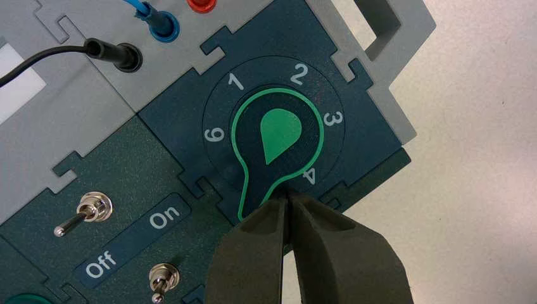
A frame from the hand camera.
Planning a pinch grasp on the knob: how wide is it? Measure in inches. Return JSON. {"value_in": 0.7}
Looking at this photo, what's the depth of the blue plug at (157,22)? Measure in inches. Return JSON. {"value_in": 4.5}
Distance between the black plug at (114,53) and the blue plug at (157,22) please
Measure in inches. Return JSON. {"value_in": 0.9}
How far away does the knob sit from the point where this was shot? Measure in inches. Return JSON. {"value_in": 4.7}
